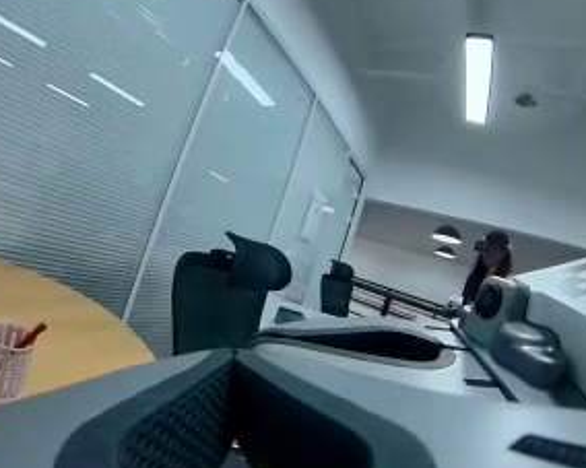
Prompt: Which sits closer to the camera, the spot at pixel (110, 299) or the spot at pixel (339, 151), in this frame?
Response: spot at pixel (110, 299)

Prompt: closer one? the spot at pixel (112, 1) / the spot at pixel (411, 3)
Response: spot at pixel (112, 1)

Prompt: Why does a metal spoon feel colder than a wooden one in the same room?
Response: Metal conducts heat away from your hand faster than wood does, so it feels colder even at the same temperature.

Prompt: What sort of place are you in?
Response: I'm in an indoor space that looks like an office, with glass partition walls.

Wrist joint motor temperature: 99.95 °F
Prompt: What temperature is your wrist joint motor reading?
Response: 99.95 °F

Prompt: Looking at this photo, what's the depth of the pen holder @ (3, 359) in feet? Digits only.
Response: 1.1

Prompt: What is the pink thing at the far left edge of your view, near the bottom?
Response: It's a pink basket-like cup with a red item sticking out of it.

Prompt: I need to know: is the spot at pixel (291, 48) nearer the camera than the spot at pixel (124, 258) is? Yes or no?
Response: no

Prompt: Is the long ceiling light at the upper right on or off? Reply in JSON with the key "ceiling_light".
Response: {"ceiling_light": "on"}

